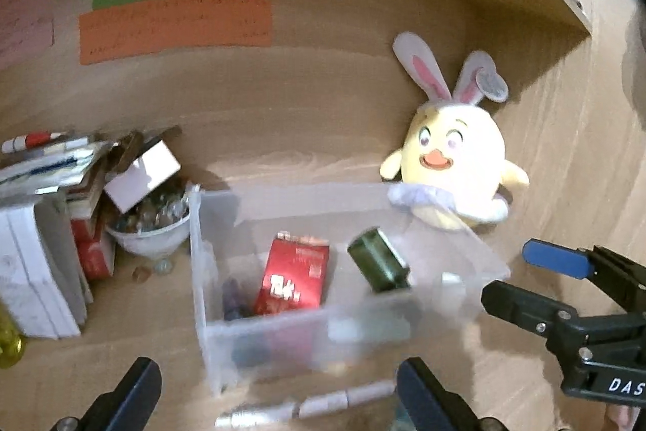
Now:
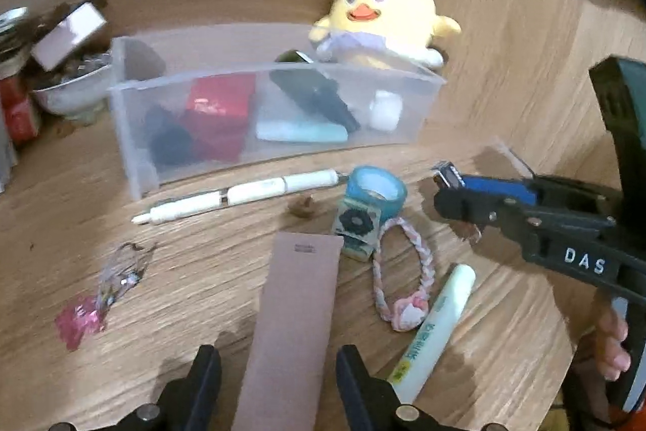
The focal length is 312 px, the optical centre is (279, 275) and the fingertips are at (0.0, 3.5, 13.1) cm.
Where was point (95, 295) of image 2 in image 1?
out of view
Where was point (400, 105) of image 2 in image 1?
[463, 293]
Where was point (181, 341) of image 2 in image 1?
out of view
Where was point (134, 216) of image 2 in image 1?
[215, 416]
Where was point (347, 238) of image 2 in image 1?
out of view
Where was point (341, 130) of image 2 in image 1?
[405, 327]
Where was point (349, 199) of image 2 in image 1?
[398, 421]
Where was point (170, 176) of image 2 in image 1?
[248, 376]
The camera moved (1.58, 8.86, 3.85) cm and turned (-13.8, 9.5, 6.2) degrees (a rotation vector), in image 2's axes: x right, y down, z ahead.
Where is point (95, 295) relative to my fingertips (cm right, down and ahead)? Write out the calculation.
In image 1: out of view, so can't triangulate
Depth by eye: about 13.8 cm
Right of the camera: about -9.3 cm
Down from the camera: about 1.0 cm
Offset = (right, down, depth) - fingertips = (-9.3, 1.0, 13.8) - (0.0, 3.5, 13.1) = (-9.3, -2.5, 0.7) cm
Is that point where the fingertips would close? no
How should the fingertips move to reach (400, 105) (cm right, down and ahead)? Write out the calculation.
In image 1: (463, 293)
Lens distortion: too large to triangulate
Depth by eye: about 21.1 cm
Right of the camera: about 9.8 cm
Down from the camera: about -13.8 cm
Offset = (right, down, depth) - fingertips = (9.8, -13.8, 21.1) - (0.0, 3.5, 13.1) = (9.8, -17.3, 8.0) cm
Is that point where the fingertips would close? no
